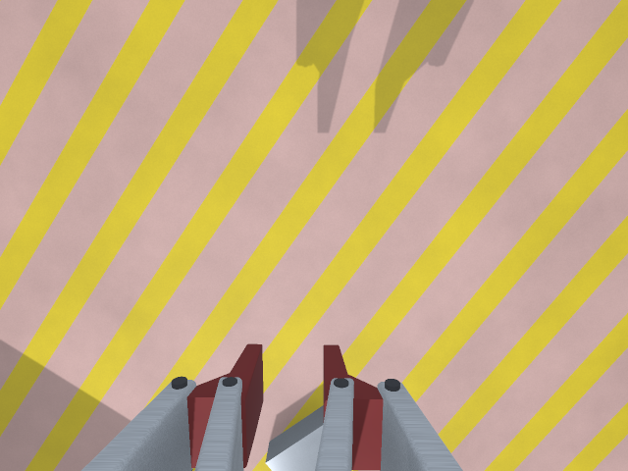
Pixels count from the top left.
Q1. would 0.055 metres of forward travel leave the gripper short of the block
A1. yes

Q2. would 0.11 metres of forward travel leave the gripper short of the point at column 549, row 384
A2. no

Q3. would 0.05 metres of forward travel leave the gripper short of the point at column 419, row 89
A3. yes

